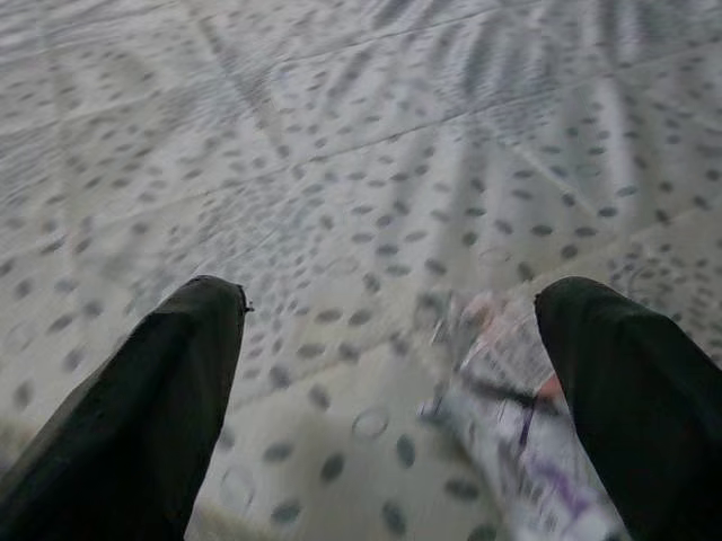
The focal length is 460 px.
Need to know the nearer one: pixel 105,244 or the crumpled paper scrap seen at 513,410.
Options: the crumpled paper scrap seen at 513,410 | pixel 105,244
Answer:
the crumpled paper scrap seen at 513,410
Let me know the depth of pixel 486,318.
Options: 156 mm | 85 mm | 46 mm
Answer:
156 mm
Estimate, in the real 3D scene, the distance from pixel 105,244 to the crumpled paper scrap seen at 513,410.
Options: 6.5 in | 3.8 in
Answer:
6.5 in
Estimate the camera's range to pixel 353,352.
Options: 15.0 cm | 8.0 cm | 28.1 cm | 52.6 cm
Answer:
15.0 cm
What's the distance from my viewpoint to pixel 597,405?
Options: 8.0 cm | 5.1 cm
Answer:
8.0 cm
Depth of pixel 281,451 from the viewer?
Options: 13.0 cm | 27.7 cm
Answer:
13.0 cm
